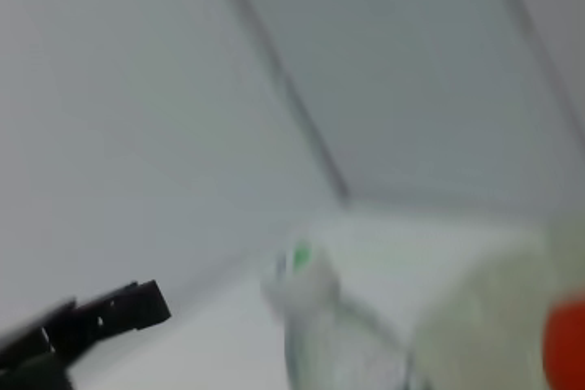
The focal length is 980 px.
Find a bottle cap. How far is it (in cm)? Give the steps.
Pixel: (303, 281)
Opposite edges: (266, 297), (331, 264)
Apparent size = sqrt((331 - 266)^2 + (297 - 264)^2) = 73 px
Physical size ≈ 3.3 cm
Distance from the camera = focal length * physical size / apparent size = 980 * 3.3 / 73 = 44.3 cm
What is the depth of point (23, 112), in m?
0.90
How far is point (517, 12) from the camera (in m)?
0.67
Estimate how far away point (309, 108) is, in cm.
99.3
